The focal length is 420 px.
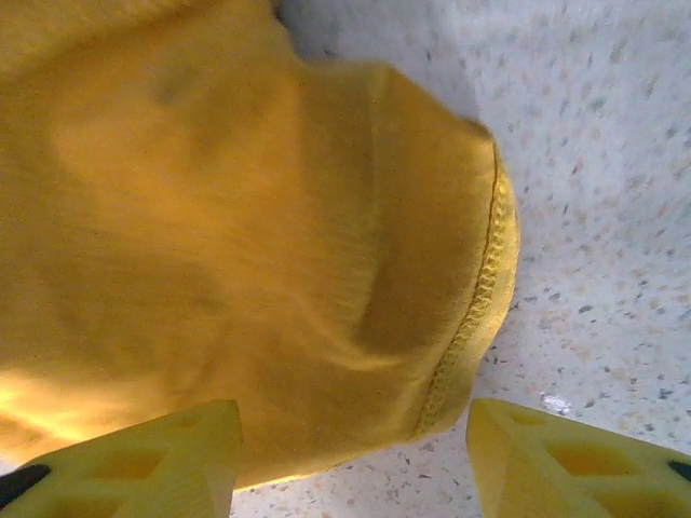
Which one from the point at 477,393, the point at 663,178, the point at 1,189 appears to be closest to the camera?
the point at 1,189

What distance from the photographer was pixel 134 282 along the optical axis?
10.7 centimetres

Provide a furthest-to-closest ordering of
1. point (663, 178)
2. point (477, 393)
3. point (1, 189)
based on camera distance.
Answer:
1. point (477, 393)
2. point (663, 178)
3. point (1, 189)

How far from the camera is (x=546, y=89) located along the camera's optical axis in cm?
11.9

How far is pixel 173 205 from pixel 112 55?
0.04m

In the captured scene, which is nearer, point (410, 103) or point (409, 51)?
point (410, 103)

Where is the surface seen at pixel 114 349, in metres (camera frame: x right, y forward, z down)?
(-0.059, 0.107, 0.022)

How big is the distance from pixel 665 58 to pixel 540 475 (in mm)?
114

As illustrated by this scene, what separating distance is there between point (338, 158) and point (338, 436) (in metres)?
0.07

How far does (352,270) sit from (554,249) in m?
0.07

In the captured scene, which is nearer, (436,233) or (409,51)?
(436,233)

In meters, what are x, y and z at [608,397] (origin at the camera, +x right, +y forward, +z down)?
(0.081, 0.130, 0.042)

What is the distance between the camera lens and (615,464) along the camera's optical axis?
66 mm

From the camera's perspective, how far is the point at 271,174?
10.0 cm

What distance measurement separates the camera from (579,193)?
122 millimetres

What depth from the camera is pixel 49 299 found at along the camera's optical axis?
10.1 centimetres

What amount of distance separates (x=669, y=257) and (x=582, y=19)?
7.1 cm

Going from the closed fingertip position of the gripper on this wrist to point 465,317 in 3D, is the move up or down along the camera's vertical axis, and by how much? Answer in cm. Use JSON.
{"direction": "up", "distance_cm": 2.1}

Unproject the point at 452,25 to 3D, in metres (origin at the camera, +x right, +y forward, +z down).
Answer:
(0.031, 0.121, -0.069)

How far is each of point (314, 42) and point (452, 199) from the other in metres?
0.07

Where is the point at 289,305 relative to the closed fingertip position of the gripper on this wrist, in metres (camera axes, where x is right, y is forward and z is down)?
(-0.016, 0.016, -0.024)

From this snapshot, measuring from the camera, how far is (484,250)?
104 millimetres

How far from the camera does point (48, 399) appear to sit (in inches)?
4.06

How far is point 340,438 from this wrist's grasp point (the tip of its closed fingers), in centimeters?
2.3

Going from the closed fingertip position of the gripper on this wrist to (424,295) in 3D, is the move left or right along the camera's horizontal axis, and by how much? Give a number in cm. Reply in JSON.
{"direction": "right", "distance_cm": 1.8}

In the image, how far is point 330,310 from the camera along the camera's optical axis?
0.10 meters

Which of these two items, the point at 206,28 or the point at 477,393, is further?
the point at 477,393
